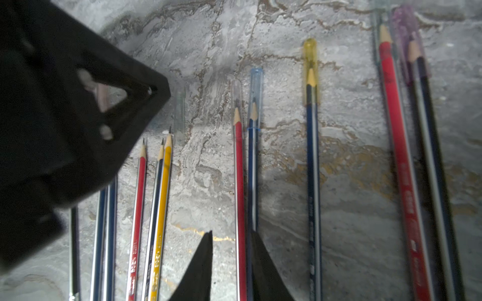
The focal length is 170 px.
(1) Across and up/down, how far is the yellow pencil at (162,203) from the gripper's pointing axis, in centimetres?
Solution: left 6.4 cm; down 2.0 cm
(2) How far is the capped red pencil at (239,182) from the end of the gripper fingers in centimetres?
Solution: about 4.3 cm
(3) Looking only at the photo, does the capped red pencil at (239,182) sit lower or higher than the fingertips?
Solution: higher
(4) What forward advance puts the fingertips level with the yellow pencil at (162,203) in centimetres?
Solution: about 5.0 cm
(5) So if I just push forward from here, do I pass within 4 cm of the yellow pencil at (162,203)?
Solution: no
